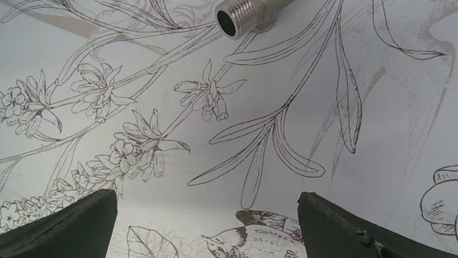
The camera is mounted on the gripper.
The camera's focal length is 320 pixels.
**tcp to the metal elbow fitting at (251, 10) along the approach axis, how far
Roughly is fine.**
0.08 meters

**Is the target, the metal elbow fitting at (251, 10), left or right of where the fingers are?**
Right

